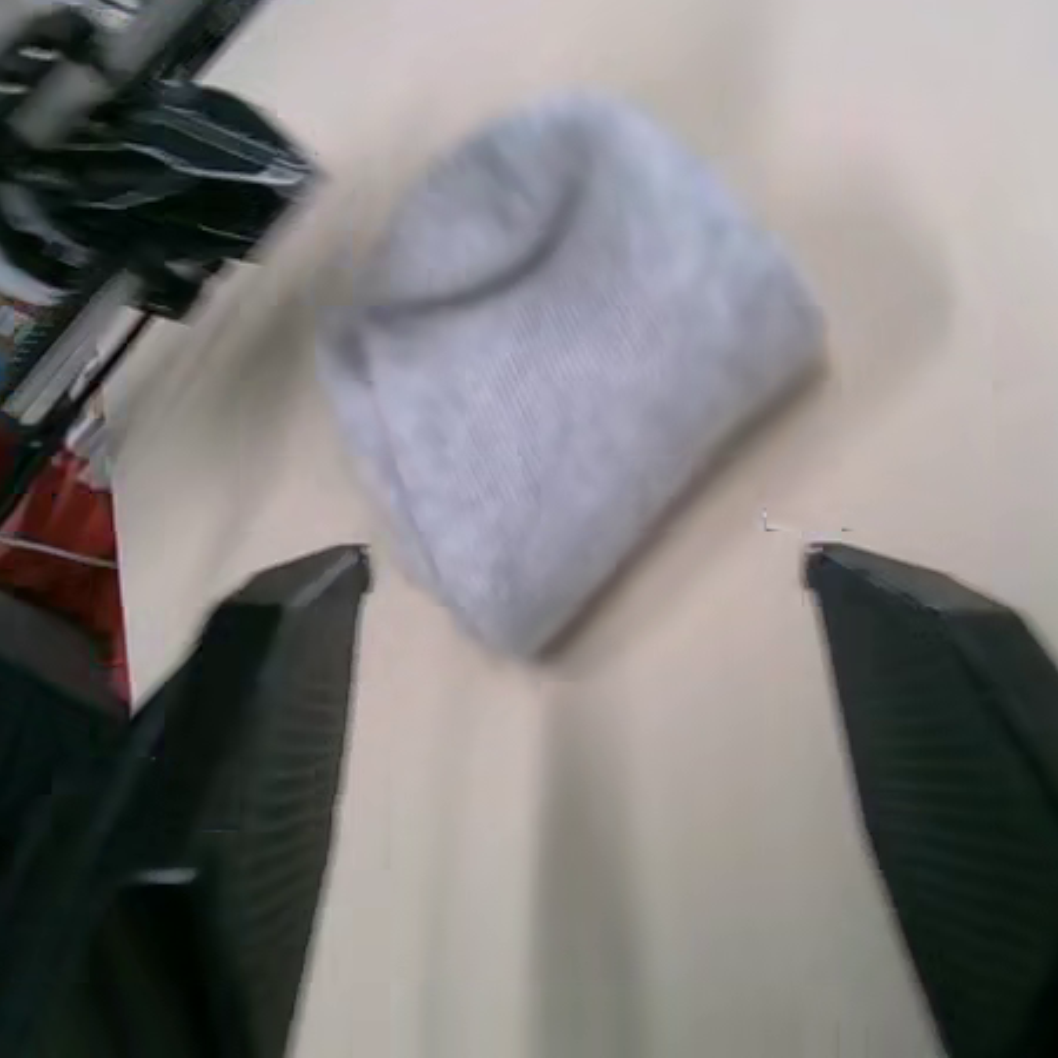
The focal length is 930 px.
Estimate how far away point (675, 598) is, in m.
0.164
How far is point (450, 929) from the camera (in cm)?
16.2
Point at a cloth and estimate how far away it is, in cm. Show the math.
Pixel: (574, 316)
Endpoints: (391, 512), (710, 174)
Size in the image = sqrt((710 - 391)^2 + (512 - 174)^2) = 465 px
True size: about 8.5 cm
Distance = focal length * true size / size in the image = 930 * 8.5 / 465 = 17.0 cm
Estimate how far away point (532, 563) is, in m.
0.159
